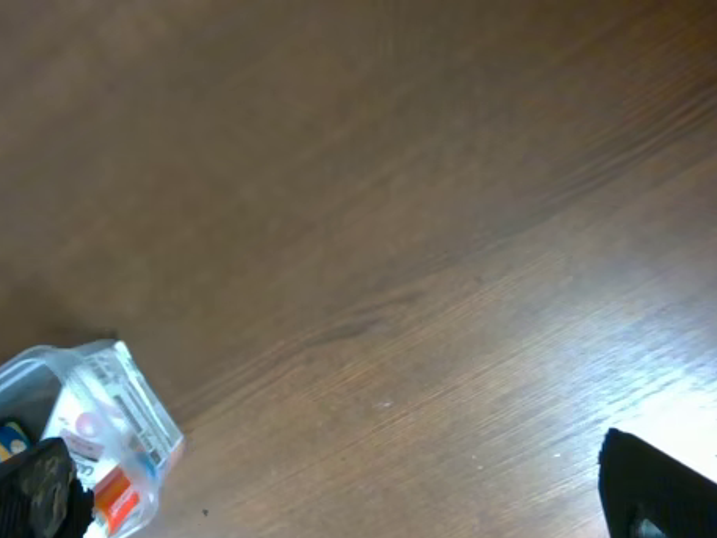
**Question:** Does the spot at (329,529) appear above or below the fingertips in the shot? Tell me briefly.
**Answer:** In the shot, the spot at (329,529) is below the fingertips.

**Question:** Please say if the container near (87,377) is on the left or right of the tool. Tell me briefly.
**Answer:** Left, judging by the image.

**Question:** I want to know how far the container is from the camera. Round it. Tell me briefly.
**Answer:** Approximately 13 in.

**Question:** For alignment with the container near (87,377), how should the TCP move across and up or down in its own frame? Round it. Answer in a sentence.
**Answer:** Shift 6 in left and 5 in down.

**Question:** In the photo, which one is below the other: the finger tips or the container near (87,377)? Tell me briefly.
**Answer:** In the photo, the finger tips are below the container near (87,377).

